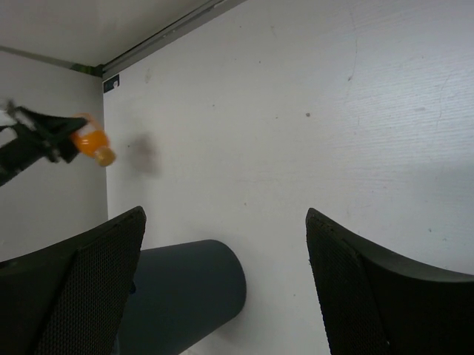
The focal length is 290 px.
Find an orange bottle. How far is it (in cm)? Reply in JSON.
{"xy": [89, 140], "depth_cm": 60.6}
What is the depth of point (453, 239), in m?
0.316
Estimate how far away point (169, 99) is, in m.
0.665
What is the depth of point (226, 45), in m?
0.537
